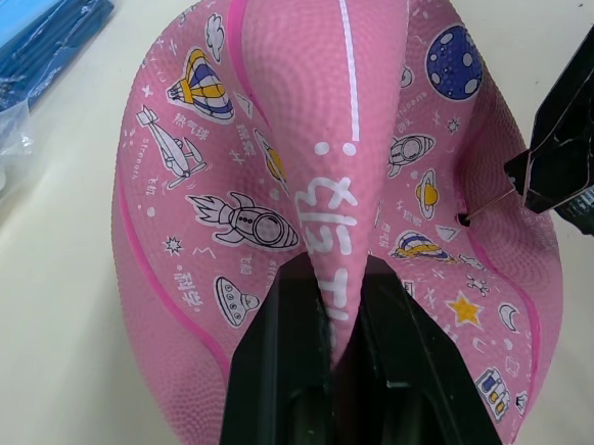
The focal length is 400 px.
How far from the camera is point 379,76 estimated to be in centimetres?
6.8

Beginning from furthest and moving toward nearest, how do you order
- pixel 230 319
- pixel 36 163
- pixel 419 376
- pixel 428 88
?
pixel 36 163 → pixel 428 88 → pixel 230 319 → pixel 419 376

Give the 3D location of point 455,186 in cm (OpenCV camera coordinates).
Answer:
(5.9, -1.4, 15.0)

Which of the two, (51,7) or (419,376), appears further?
(51,7)

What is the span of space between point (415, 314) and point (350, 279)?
0.039 feet

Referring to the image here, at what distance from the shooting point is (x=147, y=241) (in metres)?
0.116

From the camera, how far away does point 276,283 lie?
7.0cm

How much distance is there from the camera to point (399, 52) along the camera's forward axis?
0.076 m

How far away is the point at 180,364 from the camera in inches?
4.18

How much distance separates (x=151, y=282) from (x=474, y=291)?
0.095 meters

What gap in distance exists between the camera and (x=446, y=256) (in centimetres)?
13.4

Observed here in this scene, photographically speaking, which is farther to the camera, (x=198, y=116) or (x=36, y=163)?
(x=36, y=163)

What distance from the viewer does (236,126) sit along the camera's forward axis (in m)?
0.115

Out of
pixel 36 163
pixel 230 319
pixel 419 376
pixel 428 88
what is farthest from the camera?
pixel 36 163

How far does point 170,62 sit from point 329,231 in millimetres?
88

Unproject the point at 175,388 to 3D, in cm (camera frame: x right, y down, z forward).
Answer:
(-3.3, 4.5, 10.6)

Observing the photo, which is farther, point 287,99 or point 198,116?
point 198,116

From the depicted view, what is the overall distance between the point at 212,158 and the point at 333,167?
0.069 m

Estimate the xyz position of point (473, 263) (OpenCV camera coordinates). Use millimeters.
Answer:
(59, 14, 133)

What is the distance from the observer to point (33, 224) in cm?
30.2

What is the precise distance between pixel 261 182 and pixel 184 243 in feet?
0.095

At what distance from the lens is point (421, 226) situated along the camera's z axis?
142 millimetres
